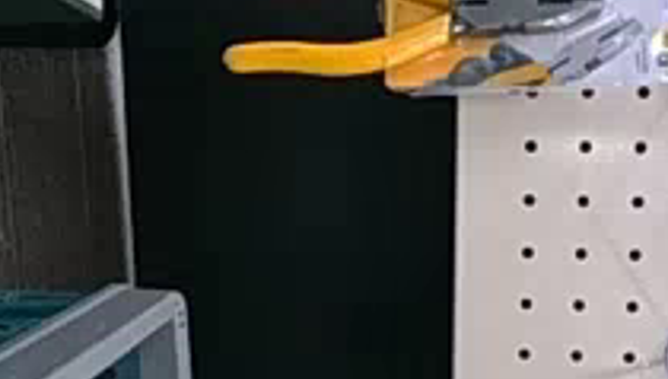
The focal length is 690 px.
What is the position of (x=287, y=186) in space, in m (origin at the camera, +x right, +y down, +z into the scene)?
(-0.034, -0.002, 0.534)

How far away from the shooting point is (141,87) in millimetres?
558

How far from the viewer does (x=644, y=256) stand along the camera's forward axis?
35.4 centimetres

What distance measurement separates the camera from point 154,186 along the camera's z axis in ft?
1.848

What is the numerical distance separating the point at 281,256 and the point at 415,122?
14.6 centimetres

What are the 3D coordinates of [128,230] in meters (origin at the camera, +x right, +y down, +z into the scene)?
(-0.162, 0.034, 0.572)

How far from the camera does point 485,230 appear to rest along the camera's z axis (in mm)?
372

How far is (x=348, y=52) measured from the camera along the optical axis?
11.17 inches

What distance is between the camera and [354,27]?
0.513m

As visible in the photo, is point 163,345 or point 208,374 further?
point 208,374

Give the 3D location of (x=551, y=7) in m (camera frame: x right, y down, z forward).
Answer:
(0.089, -0.074, 0.277)

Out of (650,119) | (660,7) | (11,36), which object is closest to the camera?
(660,7)

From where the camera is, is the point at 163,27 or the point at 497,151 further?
the point at 163,27

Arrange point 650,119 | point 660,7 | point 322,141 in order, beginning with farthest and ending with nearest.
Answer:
point 322,141, point 650,119, point 660,7

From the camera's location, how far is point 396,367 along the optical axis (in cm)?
52.5

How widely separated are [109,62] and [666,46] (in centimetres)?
41.5

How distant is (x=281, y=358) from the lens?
54.8cm

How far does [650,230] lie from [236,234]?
1.027 feet

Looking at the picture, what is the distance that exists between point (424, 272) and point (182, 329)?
0.815 feet

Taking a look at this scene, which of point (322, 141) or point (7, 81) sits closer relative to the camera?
point (7, 81)

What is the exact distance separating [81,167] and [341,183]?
0.187 m

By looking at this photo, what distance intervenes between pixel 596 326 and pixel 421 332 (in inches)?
6.95

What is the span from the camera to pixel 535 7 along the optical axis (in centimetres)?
27.8
